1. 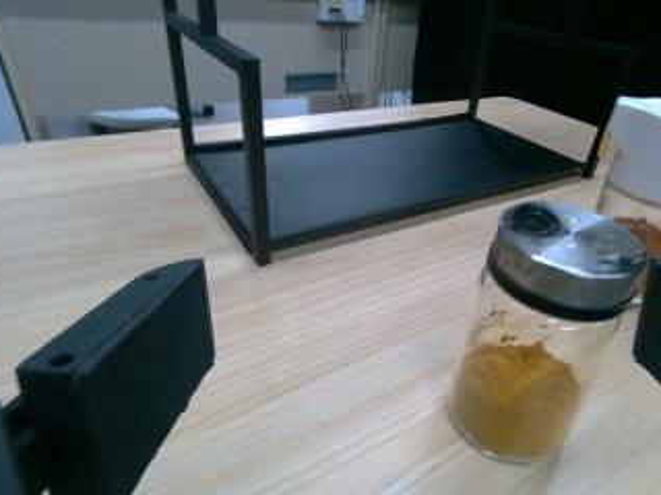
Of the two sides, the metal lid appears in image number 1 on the right.
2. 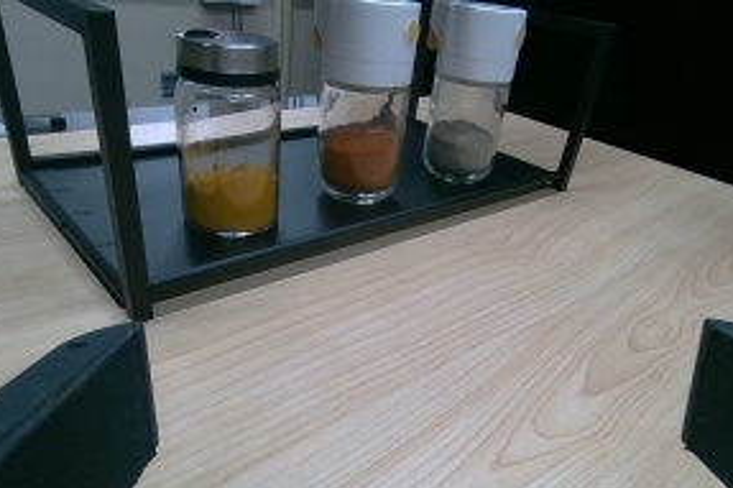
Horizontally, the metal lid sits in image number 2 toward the left.
